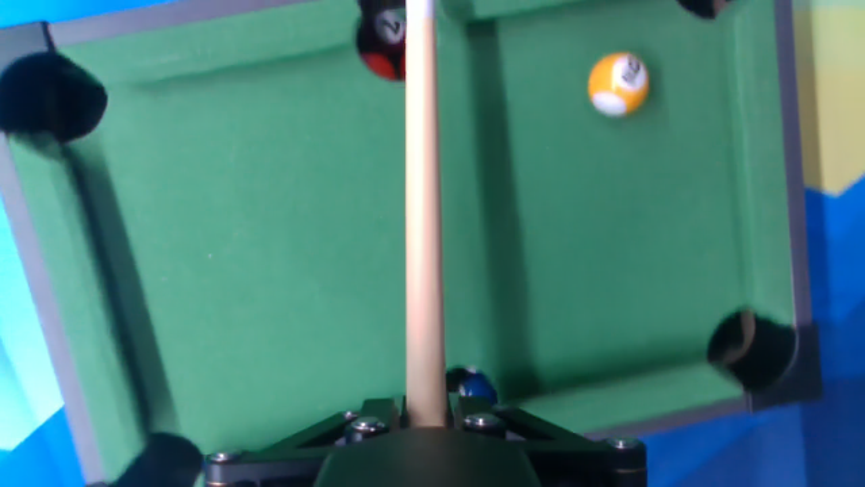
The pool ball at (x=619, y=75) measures 2.5 centimetres across.
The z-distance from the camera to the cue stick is 17.3 centimetres.
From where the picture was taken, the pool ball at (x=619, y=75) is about 26.2 centimetres away.
